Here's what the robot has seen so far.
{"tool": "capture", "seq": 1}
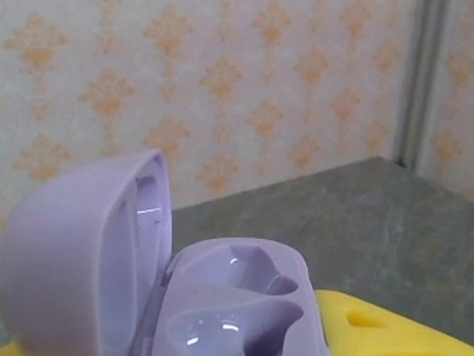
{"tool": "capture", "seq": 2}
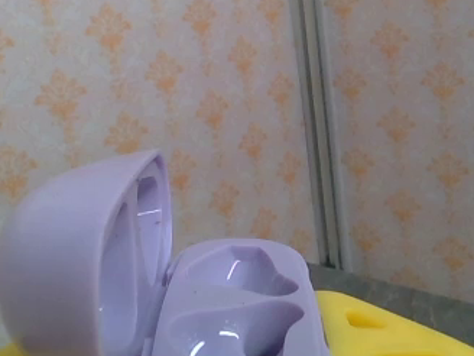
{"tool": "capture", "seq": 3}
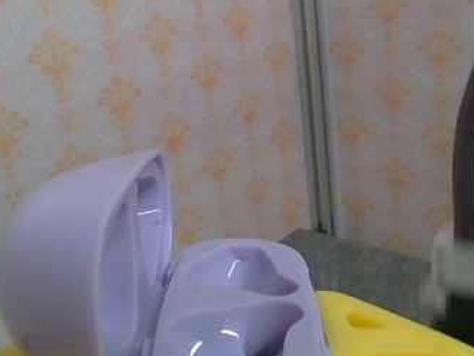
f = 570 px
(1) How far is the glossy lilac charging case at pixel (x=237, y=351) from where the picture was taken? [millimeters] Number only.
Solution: 70
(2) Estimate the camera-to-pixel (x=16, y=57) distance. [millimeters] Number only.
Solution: 545
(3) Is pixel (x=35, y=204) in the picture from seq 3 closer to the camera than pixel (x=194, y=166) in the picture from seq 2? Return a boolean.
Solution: true
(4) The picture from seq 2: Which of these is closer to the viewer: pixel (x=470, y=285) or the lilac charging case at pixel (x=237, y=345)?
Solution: lilac charging case at pixel (x=237, y=345)
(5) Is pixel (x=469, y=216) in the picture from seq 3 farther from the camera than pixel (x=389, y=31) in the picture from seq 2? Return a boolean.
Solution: false
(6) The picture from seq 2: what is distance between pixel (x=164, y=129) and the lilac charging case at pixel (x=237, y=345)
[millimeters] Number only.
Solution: 635
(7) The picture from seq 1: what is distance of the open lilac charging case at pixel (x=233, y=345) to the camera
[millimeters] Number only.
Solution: 71
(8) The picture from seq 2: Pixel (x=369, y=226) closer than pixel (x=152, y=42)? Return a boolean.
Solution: false
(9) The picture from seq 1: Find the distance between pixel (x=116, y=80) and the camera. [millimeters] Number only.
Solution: 596
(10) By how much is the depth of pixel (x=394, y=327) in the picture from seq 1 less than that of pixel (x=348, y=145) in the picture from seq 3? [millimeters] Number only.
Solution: 815
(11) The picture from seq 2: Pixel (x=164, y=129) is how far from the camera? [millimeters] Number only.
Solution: 696
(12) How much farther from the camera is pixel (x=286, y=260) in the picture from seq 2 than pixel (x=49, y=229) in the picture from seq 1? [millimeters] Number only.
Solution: 28
